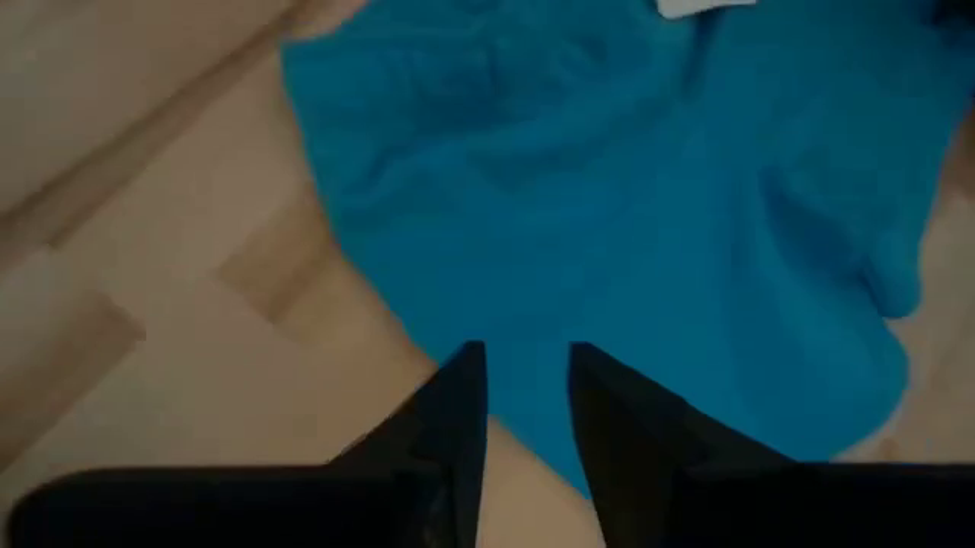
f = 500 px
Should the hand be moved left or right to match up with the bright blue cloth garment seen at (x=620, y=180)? Right
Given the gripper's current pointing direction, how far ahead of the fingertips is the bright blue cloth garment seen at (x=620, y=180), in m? 0.118 m
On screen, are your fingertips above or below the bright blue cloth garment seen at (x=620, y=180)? Below
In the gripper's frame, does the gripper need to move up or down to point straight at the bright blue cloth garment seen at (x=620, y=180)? Up
